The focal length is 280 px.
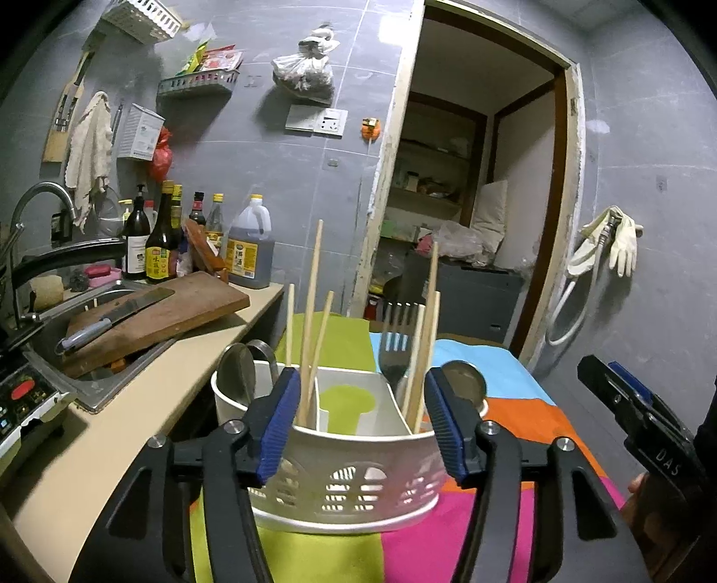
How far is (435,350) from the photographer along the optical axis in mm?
509

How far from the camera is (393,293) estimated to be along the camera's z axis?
181.0 centimetres

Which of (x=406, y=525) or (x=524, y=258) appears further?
(x=524, y=258)

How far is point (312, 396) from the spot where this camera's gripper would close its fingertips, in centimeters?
7.1

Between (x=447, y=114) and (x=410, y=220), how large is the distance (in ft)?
3.18

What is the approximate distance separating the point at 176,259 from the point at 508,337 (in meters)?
1.48

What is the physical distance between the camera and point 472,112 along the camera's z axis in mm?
1687

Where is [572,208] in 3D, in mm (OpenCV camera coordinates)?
(794, -352, 760)

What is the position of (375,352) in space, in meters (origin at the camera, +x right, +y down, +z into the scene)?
(0.026, 0.085, 0.469)

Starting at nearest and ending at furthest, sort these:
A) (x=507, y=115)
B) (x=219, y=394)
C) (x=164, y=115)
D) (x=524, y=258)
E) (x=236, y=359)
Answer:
(x=219, y=394) → (x=236, y=359) → (x=164, y=115) → (x=524, y=258) → (x=507, y=115)

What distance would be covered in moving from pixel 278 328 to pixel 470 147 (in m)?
1.99

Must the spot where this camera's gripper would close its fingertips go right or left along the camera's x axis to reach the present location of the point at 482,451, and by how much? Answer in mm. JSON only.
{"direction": "right", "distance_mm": 36}

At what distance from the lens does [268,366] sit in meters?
0.18

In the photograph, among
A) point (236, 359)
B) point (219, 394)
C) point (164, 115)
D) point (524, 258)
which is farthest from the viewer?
point (524, 258)

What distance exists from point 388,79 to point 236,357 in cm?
87.5

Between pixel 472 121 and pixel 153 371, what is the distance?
2447 millimetres

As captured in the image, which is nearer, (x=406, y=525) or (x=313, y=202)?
(x=406, y=525)

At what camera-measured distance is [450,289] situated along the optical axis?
3.965 ft

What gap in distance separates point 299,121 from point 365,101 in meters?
0.20

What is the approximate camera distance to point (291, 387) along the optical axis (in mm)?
104

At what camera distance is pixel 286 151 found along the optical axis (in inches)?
27.19

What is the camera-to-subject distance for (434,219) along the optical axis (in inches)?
80.80

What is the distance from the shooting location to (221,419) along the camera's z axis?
0.464ft

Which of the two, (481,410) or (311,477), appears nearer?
(311,477)

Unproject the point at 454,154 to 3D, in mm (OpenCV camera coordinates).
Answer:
(732, -1153, 1832)

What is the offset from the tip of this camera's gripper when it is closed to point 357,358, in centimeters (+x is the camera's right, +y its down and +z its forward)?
(-0.3, 5.5, 31.0)

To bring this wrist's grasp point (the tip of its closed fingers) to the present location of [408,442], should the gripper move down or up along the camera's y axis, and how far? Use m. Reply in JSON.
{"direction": "down", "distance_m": 0.044}
